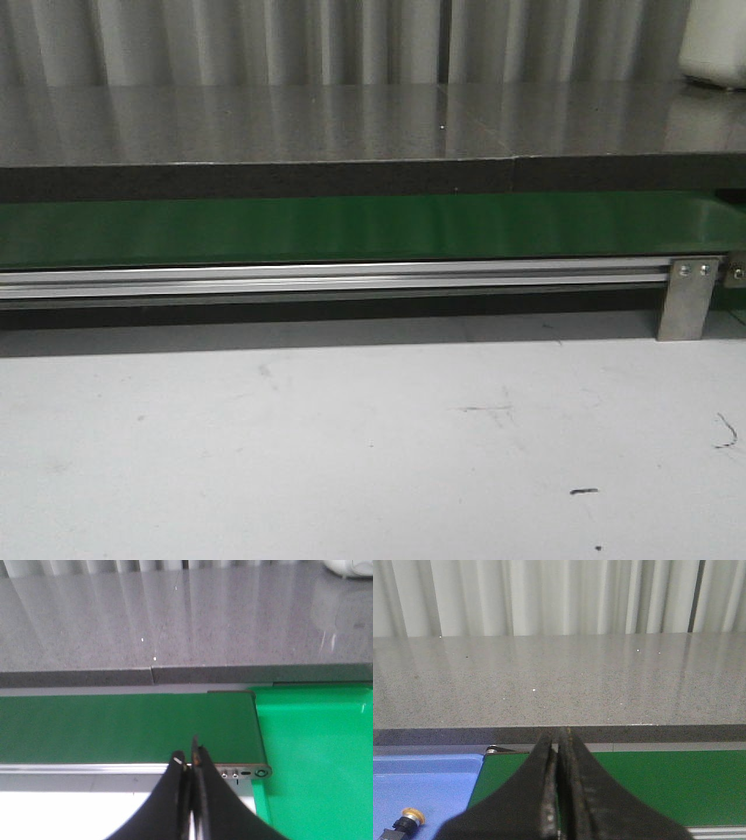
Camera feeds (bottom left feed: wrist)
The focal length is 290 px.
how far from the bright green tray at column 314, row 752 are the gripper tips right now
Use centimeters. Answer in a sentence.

The Euclidean distance from the gripper fingertips to the bright green tray at column 314, row 752 is 40.8 cm.

